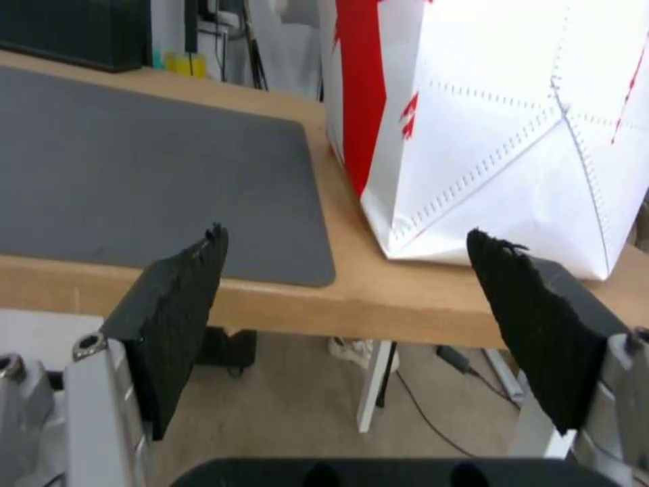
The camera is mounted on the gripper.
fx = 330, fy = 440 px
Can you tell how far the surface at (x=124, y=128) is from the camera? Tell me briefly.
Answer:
Approximately 36.2 centimetres.
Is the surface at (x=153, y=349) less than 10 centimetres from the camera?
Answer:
yep
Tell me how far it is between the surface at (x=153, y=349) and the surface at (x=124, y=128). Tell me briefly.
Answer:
It's about 34.9 centimetres.
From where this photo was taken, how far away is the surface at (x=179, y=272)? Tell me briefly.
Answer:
Around 9.9 centimetres.
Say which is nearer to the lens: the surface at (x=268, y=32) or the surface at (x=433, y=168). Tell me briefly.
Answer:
Pretty sure it's the surface at (x=433, y=168).
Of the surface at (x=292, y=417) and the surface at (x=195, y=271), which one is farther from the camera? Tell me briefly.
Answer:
The surface at (x=292, y=417) is the more distant one.
